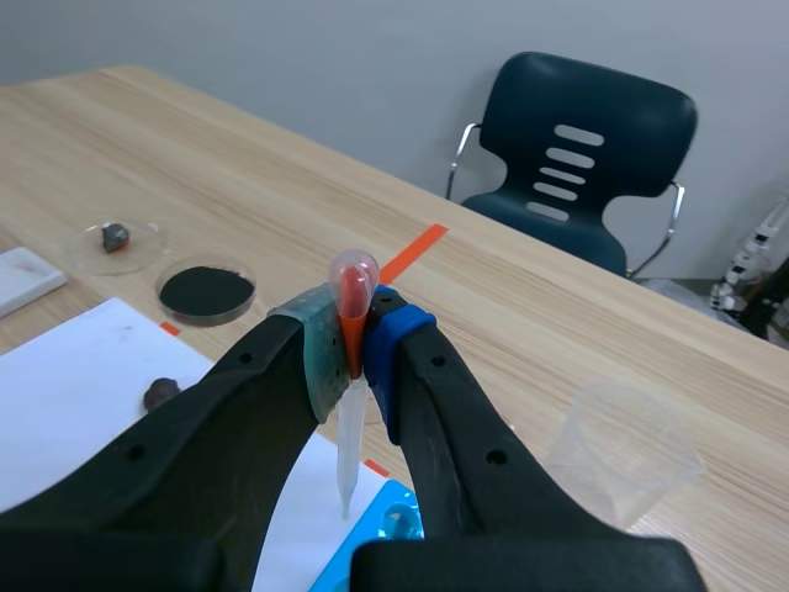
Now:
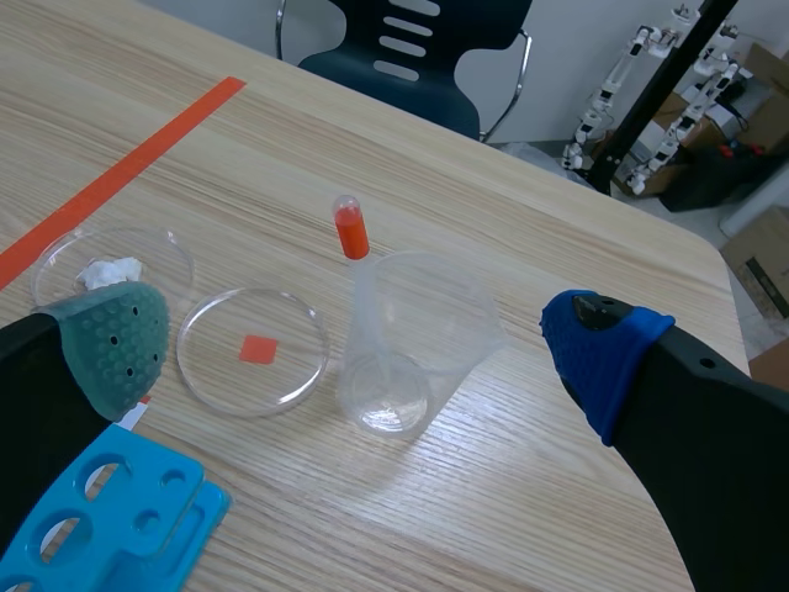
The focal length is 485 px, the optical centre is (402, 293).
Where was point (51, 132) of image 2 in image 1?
[315, 261]
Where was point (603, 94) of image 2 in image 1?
[758, 237]
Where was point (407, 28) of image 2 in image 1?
[561, 177]
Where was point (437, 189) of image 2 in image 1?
[609, 327]
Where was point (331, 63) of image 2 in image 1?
[489, 203]
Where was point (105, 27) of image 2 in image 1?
[348, 185]
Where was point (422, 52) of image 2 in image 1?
[573, 196]
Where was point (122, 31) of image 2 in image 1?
[360, 188]
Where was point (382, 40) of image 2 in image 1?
[537, 185]
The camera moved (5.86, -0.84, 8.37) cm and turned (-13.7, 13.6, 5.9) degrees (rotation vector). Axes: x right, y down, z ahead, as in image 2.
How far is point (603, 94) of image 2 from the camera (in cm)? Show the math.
Same point in image 1: (758, 237)
Lens distortion: small
With the camera's turn undone = (758, 237) rotated by (13.7, -13.6, -5.9) degrees = (608, 100)
Shift in y = 100 - 94 = 6 px, too small to triangulate
Estimated depth ≈ 157.6 cm
